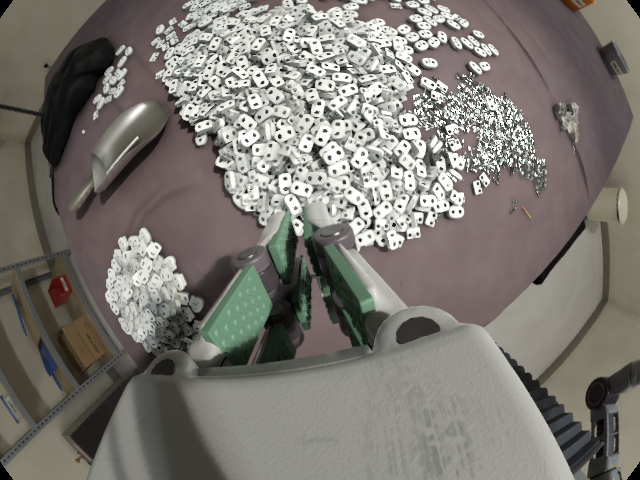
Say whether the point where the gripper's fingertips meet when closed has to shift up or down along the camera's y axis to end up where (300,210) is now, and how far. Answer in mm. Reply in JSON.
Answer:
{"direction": "up", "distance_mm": 39}

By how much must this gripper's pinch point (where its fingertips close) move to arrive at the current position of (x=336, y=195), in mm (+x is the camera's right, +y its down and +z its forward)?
(22, -52, 85)

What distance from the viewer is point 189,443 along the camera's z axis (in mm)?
23

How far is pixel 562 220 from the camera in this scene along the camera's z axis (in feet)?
0.76

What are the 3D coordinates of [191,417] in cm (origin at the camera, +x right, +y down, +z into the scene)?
(-2.2, 3.0, 2.8)

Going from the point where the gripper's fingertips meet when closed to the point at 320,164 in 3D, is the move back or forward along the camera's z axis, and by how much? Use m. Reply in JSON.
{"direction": "forward", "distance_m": 0.088}

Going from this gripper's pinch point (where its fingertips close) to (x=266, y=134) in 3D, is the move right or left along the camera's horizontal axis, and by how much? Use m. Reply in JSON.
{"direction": "left", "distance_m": 0.044}

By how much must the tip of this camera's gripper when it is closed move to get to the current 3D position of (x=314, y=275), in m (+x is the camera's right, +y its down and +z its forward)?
(0.003, 0.013, 0.023)

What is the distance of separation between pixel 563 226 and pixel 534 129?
16.2 cm

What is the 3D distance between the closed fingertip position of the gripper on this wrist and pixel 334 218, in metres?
0.10

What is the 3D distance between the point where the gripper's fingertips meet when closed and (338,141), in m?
0.14

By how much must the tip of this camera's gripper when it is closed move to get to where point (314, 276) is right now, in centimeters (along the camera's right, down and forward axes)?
(0.3, 1.3, 2.3)

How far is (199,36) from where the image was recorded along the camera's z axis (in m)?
0.19

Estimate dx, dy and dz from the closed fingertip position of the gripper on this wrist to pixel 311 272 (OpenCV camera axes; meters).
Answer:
(-0.002, 0.024, 0.117)

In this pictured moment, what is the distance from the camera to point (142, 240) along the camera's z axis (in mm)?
233

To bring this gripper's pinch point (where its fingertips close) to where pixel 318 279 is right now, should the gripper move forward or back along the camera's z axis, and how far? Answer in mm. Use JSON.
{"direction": "forward", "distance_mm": 23}

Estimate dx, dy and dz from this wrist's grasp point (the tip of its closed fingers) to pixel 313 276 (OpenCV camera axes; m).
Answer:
(0.003, 0.013, 0.023)

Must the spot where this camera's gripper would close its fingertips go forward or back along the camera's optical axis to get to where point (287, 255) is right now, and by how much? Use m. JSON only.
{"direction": "back", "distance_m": 0.023}
